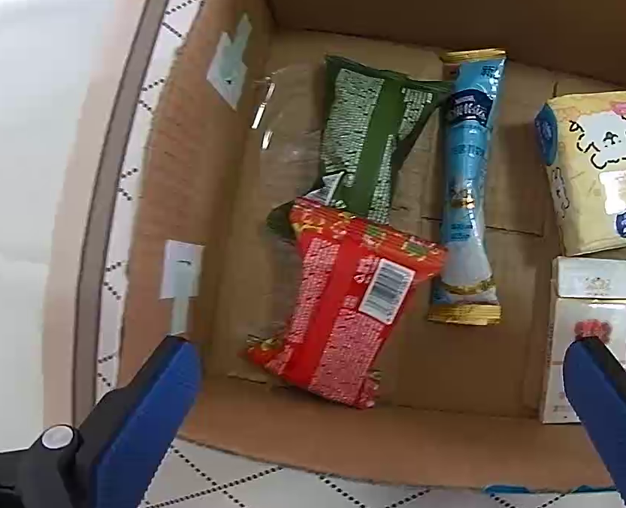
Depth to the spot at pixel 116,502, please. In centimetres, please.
7.5

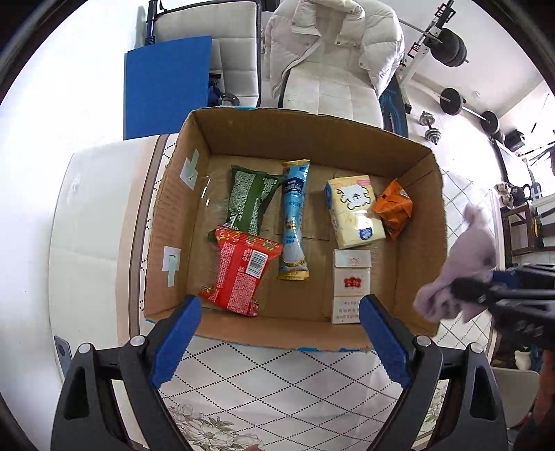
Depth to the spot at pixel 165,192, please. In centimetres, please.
21.3

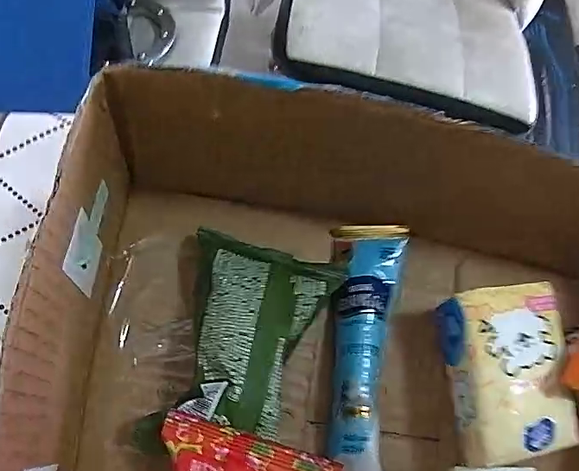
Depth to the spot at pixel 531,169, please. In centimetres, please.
24.3

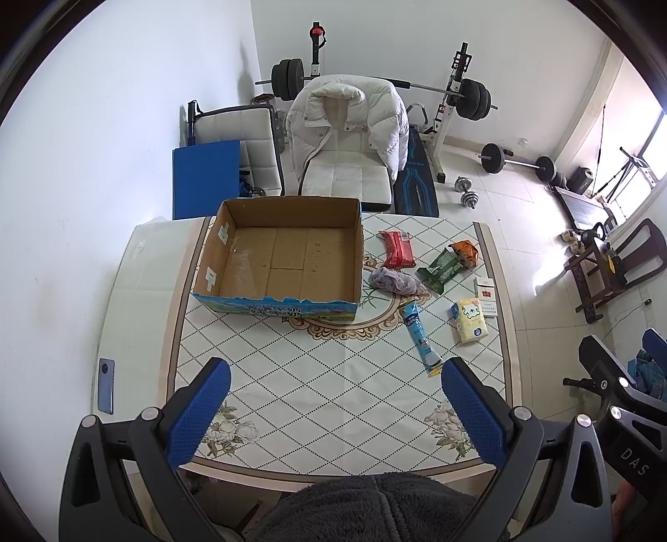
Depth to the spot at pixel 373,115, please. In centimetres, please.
105.2

